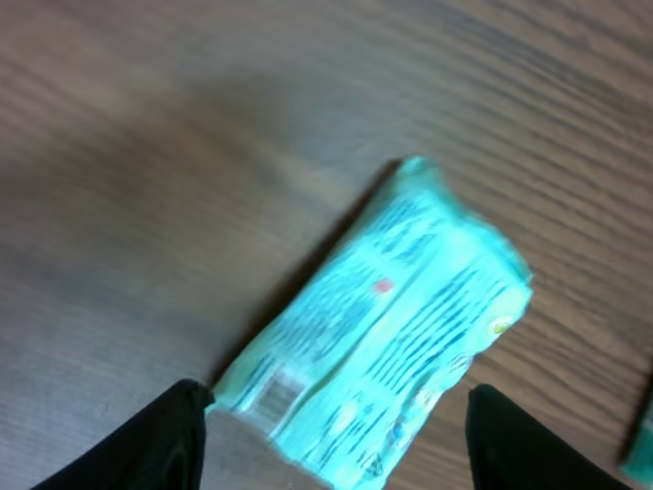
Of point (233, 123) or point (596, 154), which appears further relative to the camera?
point (596, 154)

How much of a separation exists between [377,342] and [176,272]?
78 millimetres

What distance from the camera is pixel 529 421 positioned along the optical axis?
7.2cm

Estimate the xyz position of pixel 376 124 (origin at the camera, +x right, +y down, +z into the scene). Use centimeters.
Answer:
(1.9, -4.6, 16.9)

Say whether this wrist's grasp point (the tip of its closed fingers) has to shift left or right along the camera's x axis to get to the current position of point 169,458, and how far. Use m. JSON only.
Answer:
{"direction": "left", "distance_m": 0.031}

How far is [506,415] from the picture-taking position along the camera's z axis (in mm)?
75

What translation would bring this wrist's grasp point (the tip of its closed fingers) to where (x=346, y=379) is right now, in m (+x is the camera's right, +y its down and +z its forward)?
(0.003, 0.013, 0.060)

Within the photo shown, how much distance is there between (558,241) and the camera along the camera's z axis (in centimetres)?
19.0

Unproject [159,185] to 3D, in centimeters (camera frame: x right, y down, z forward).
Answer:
(-5.9, -2.1, 16.0)

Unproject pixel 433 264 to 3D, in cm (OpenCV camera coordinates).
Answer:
(3.7, 0.7, 15.2)

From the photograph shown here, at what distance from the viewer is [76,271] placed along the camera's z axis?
0.160m

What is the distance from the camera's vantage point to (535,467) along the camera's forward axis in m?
0.062

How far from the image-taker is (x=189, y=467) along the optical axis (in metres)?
0.087

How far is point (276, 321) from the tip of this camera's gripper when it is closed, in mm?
67

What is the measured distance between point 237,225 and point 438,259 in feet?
0.245

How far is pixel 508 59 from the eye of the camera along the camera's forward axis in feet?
0.567

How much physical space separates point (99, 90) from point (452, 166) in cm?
13.2

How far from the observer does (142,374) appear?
0.558ft

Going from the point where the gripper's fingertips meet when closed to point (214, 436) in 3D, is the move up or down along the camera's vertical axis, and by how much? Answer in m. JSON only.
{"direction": "down", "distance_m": 0.042}

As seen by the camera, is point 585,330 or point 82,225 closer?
point 82,225

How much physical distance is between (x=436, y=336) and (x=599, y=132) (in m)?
0.118

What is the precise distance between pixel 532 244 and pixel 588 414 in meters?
0.093

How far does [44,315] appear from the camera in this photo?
16.1cm

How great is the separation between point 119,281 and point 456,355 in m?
0.125

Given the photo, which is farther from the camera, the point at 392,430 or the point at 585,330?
the point at 585,330
